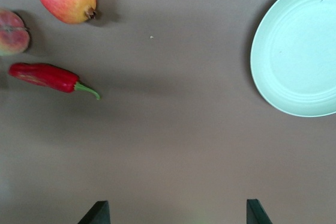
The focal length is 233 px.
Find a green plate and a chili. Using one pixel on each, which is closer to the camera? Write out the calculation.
Green plate: at (320, 43), depth ≈ 37.7 cm
Chili: at (44, 76), depth ≈ 42.4 cm
Compare the depths: 37.7 < 42.4
Closer: green plate
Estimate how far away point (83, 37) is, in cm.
41.9
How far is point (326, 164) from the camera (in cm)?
48.7
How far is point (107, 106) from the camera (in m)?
0.48
